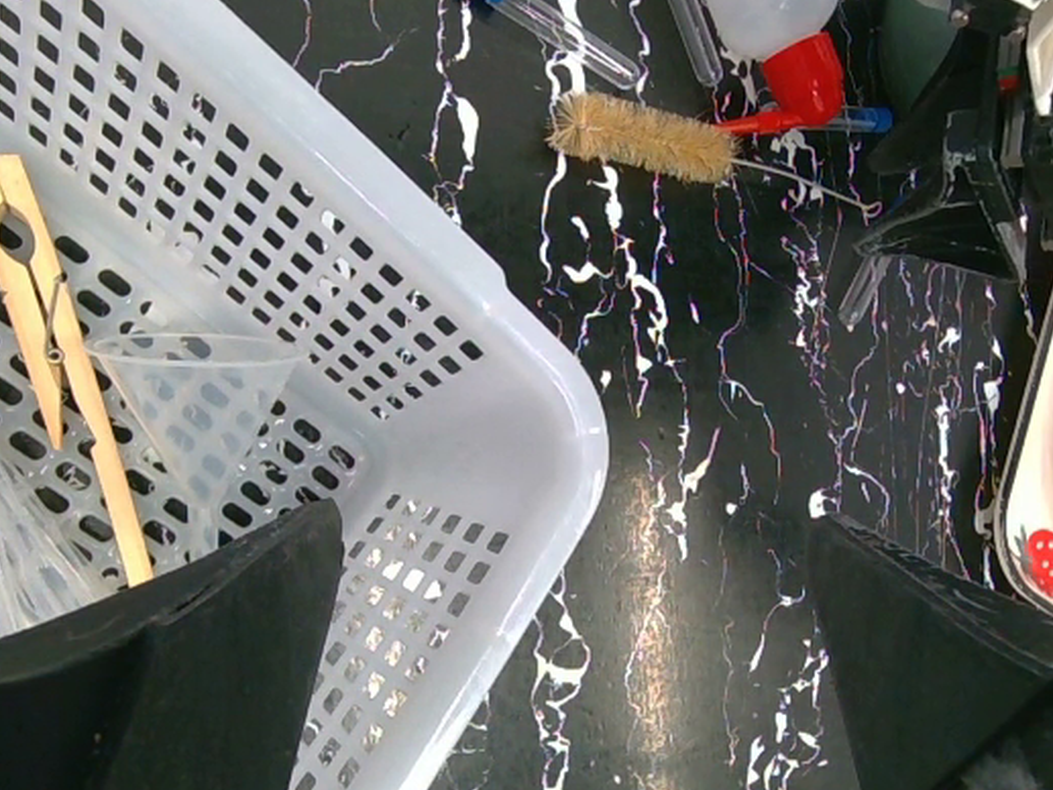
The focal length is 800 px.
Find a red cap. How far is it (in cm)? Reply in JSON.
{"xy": [803, 76], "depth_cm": 37.3}
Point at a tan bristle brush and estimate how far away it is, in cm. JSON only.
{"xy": [595, 127], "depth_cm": 34.1}
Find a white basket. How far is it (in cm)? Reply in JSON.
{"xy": [214, 202], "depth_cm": 23.1}
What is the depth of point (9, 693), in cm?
6.3
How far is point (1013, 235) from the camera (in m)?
0.33
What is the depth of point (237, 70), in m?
0.19
